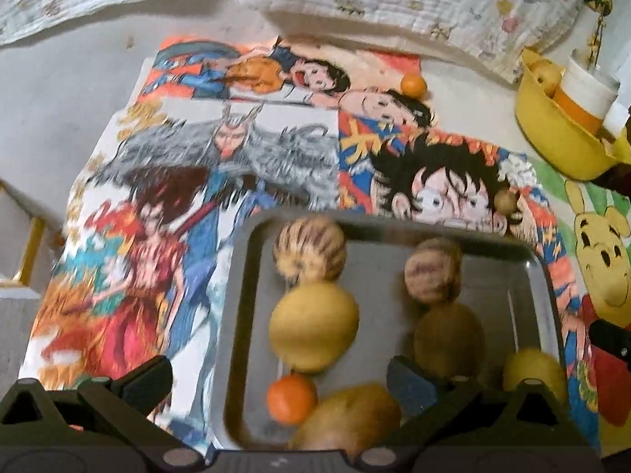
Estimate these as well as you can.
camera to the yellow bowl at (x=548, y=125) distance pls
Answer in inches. 11.3
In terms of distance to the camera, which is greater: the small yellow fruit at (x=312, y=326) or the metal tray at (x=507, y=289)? metal tray
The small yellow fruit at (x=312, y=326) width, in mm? 59
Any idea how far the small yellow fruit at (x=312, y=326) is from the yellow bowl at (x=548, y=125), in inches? 15.3
